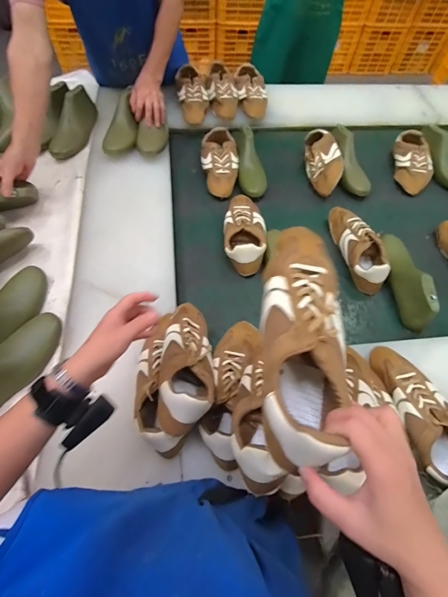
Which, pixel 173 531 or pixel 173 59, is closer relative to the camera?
pixel 173 531

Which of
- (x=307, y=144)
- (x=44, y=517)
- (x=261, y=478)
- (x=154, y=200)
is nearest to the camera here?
(x=44, y=517)

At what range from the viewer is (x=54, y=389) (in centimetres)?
34.8

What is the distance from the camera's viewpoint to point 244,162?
943mm

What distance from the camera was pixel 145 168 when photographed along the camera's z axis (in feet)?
3.000

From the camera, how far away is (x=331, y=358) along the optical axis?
293 mm

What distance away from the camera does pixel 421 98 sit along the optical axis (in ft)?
3.987

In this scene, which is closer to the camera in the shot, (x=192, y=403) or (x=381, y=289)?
(x=192, y=403)

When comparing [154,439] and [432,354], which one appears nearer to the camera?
[154,439]

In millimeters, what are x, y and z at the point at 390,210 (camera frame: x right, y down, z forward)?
(525, -278, 957)

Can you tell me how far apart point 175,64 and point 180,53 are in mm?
44

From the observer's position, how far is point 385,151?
40.91 inches

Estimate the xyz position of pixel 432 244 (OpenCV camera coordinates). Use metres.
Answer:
(0.606, -0.156, 0.882)

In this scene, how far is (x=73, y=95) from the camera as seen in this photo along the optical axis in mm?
912

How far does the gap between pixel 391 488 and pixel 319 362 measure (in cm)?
10.5

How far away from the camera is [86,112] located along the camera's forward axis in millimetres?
969

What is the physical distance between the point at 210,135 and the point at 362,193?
1.690 feet

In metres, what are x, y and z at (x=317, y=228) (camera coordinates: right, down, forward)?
(0.276, -0.206, 0.894)

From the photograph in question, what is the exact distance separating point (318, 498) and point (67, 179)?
950 mm

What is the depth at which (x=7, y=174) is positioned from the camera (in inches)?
28.22

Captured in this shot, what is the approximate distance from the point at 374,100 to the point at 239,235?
0.882m

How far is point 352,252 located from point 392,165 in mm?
475

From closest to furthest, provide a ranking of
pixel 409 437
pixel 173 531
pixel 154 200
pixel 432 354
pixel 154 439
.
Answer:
pixel 173 531 → pixel 154 439 → pixel 409 437 → pixel 432 354 → pixel 154 200
